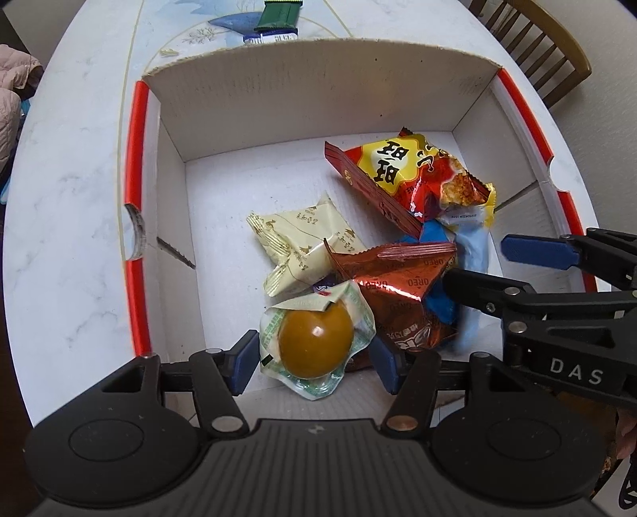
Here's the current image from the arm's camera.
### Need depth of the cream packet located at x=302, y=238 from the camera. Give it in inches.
About 7.7 inches.

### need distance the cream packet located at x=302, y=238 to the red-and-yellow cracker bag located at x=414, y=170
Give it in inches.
About 3.4 inches, straight-line.

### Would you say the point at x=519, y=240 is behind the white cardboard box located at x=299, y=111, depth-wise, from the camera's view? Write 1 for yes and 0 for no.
0

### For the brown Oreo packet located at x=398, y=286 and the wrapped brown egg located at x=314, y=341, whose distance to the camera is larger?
The brown Oreo packet lies farther out.

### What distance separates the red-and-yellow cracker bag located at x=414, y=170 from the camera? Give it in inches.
That's 7.2 inches.

